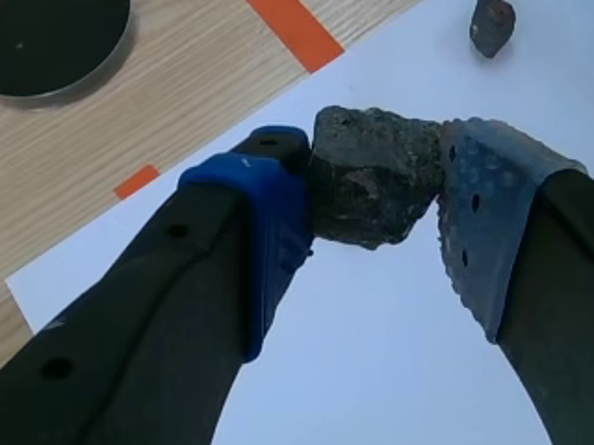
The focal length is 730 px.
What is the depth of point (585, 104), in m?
0.312
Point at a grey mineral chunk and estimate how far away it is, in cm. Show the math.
Pixel: (375, 173)
Edge pixels: (367, 246), (384, 112)
Apparent size = sqrt((384 - 367)^2 + (246 - 112)^2) = 135 px
Real size ≈ 2.5 cm
Distance = focal length * real size / apparent size = 730 * 2.5 / 135 = 13.5 cm
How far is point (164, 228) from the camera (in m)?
0.102
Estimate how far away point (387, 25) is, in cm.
33.8
